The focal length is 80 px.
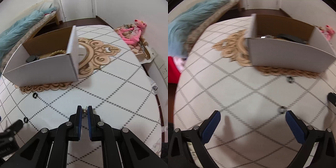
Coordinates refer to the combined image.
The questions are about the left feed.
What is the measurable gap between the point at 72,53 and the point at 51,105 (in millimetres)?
101

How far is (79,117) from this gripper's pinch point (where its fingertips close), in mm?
43

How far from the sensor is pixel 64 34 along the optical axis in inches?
6.87

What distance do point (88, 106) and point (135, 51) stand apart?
2.042 feet

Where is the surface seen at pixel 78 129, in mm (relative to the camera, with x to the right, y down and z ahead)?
(-5, 44, 67)

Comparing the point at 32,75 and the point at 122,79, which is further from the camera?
the point at 122,79

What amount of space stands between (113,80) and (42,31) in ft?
7.817

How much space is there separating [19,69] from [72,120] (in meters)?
0.129

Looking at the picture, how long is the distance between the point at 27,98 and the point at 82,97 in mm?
131

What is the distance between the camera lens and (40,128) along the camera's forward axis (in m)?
0.118

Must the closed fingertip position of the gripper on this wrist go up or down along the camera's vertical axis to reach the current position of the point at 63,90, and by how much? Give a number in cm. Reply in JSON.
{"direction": "up", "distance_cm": 2.9}

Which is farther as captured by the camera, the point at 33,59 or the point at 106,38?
the point at 106,38

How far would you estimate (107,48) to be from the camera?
0.664ft

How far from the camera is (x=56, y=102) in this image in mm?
142

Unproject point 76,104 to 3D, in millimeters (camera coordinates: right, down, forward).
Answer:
(-13, 36, 136)

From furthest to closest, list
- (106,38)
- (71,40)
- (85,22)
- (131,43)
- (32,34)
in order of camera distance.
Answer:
(85,22) > (32,34) > (131,43) > (106,38) > (71,40)

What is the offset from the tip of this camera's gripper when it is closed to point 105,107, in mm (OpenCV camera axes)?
(34, -4, 1)

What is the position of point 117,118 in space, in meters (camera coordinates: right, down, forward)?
(0.056, 0.057, 0.115)

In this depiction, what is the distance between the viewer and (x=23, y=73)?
122mm

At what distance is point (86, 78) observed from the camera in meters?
0.160

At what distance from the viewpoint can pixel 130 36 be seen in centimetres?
53.1

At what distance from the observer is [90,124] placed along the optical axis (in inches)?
3.00

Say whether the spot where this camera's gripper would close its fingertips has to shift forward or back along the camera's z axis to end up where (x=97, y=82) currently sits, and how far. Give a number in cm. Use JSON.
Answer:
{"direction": "forward", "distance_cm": 2.6}

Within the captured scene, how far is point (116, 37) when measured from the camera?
23.6 centimetres

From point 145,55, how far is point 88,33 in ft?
1.770

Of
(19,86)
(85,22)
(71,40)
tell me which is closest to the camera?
(71,40)

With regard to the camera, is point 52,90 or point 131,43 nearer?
point 52,90
